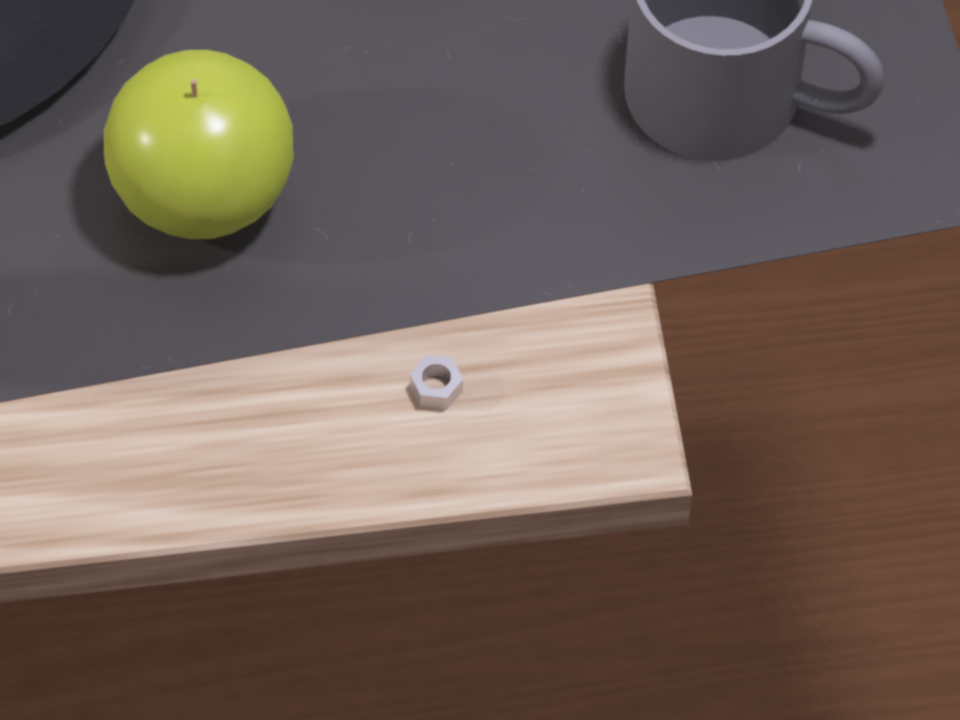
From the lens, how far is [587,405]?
1681 millimetres

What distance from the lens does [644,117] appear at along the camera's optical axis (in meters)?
1.742

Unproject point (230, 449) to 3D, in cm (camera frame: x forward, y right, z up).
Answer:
(166.8, -10.3, -3.7)

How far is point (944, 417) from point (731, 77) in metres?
1.058

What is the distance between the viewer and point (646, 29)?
1691mm

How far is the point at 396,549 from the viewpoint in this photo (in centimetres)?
166.8

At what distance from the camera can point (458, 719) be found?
8.516 ft

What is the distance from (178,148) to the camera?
166.2 centimetres

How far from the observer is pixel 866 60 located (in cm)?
169.6

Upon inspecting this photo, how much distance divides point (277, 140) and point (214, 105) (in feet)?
0.104

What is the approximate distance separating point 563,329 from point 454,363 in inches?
2.06

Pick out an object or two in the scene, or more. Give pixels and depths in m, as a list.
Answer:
- nut (431, 370): 1.683 m

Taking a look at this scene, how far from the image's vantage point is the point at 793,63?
1.708 metres

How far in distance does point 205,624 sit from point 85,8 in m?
0.923

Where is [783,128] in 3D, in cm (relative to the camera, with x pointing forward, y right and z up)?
(175.0, 13.2, 10.0)

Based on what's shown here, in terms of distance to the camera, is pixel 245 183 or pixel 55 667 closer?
pixel 245 183
